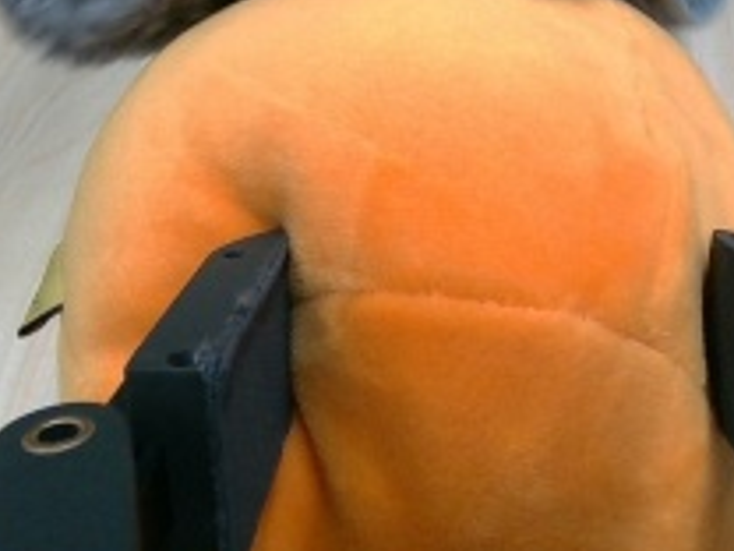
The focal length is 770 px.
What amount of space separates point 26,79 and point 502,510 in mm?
256

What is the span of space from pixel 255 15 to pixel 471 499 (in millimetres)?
65

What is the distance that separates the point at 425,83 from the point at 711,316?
0.046 metres

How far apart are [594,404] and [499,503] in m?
0.015

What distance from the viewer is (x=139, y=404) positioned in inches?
2.69

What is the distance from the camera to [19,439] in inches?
2.58

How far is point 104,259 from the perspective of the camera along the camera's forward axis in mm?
98

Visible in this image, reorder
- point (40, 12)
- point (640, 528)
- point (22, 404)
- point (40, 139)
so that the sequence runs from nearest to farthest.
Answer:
point (640, 528)
point (40, 12)
point (22, 404)
point (40, 139)

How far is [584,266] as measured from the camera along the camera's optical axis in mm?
85

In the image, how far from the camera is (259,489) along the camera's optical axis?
3.21 inches

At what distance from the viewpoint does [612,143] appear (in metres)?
0.089

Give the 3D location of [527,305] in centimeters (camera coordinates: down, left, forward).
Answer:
(0.3, -1.8, 8.5)

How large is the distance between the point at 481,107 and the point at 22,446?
59 millimetres

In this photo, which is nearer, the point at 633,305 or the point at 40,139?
the point at 633,305

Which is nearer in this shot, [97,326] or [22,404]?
[97,326]

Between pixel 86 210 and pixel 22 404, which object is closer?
pixel 86 210

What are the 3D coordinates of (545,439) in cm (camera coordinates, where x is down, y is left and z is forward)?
(1.8, -2.0, 8.5)

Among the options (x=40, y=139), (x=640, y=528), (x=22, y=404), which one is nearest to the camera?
(x=640, y=528)

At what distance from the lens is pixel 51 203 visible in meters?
0.241

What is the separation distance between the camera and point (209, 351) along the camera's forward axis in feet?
0.231

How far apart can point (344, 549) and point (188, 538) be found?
2.5 cm

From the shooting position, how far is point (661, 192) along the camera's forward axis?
3.49 inches

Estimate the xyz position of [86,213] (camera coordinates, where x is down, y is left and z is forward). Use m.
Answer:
(-0.008, 0.036, 0.102)
